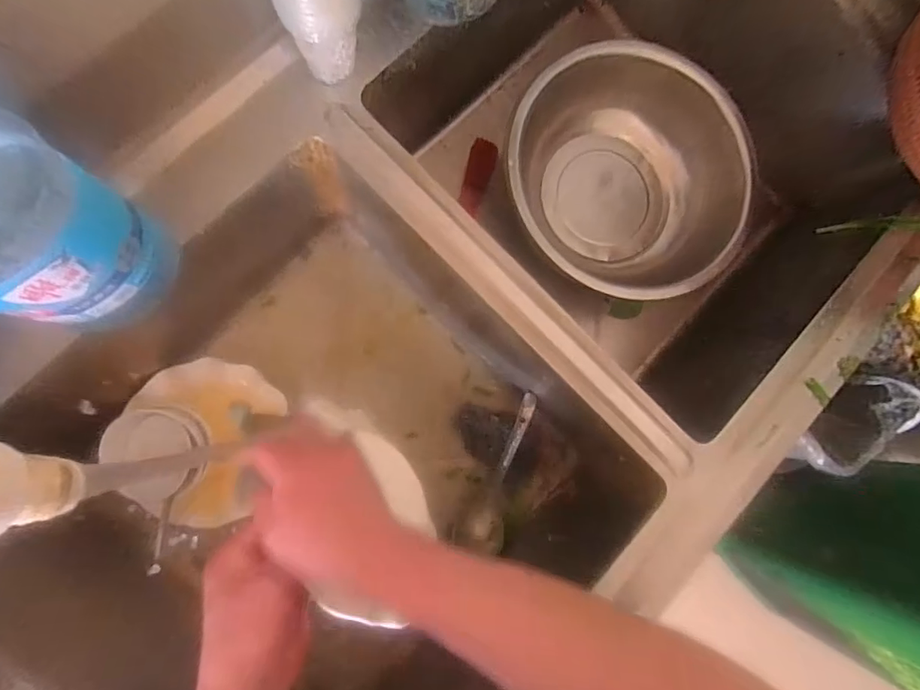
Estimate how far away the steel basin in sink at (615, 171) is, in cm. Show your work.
Endpoints: (629, 38), (629, 300)
Real span ≈ 37.0 cm
Span in the image = 300 − 38 = 262 px
Focal length ≈ 490 px
Distance = focal length × real span / span in the image = 490 × 37.0 / 262 = 69.2 cm
